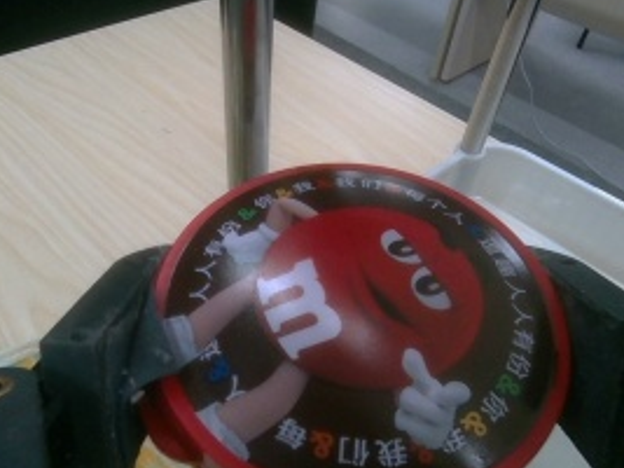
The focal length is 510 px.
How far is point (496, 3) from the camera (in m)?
1.577
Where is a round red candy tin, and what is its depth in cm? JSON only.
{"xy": [361, 408], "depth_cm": 6.9}
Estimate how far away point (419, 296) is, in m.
0.080
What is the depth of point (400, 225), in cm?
8.8
